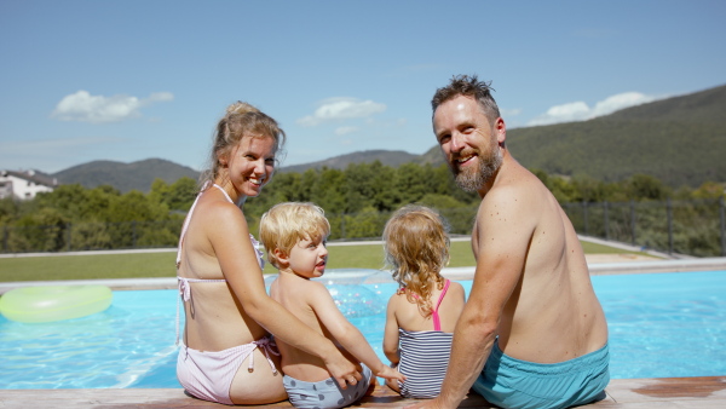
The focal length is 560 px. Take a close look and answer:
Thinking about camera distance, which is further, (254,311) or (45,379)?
(45,379)

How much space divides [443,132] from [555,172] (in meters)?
74.9

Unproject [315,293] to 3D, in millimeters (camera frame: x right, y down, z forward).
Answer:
(-206, 383, 2416)

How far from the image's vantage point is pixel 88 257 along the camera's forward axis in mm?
17281

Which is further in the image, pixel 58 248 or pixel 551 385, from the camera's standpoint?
pixel 58 248

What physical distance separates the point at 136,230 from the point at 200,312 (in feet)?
73.9

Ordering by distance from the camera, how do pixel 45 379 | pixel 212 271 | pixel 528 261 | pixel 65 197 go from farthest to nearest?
pixel 65 197
pixel 45 379
pixel 212 271
pixel 528 261

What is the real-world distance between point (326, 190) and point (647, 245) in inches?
1279

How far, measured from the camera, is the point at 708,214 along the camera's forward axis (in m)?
23.4

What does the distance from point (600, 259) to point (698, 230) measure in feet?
41.0

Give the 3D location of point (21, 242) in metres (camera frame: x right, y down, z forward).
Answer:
(-14.04, 1.57, 23.02)

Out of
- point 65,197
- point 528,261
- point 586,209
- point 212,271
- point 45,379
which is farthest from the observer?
point 65,197

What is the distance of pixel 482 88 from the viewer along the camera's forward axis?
2203 millimetres

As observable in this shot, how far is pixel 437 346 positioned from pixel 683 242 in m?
20.6

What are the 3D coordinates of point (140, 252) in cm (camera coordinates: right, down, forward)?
(-738, 159, 1862)

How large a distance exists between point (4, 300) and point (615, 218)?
16228 mm

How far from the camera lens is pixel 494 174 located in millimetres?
2197

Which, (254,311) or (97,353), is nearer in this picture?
(254,311)

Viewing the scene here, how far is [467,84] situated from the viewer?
7.15 feet

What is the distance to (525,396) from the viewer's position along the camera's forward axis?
7.29 ft

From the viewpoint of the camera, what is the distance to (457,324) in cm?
194

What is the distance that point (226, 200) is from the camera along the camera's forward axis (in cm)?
249

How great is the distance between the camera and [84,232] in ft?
76.3
